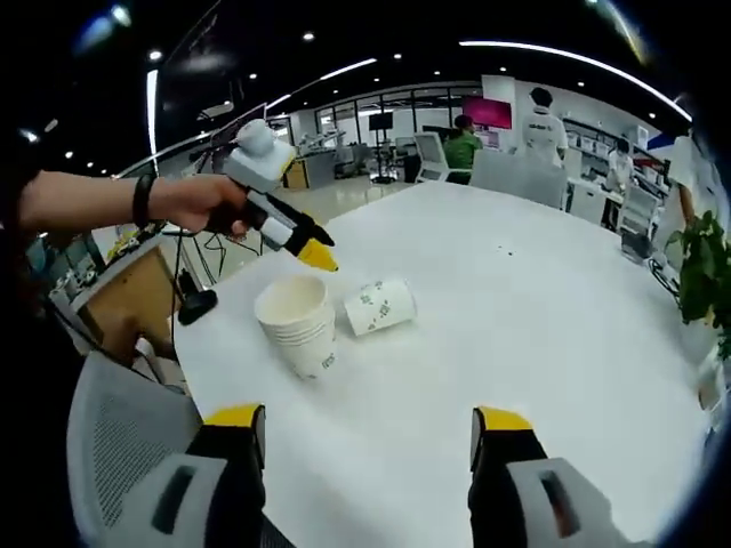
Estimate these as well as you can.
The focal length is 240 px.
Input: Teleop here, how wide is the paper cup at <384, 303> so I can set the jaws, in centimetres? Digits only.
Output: 5.4
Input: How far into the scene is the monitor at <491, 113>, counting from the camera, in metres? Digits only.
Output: 1.846
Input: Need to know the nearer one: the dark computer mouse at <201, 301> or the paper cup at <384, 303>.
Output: paper cup
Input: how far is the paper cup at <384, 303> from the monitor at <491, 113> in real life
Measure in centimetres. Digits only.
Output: 288.3
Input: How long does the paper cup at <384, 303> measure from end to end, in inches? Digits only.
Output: 3.2
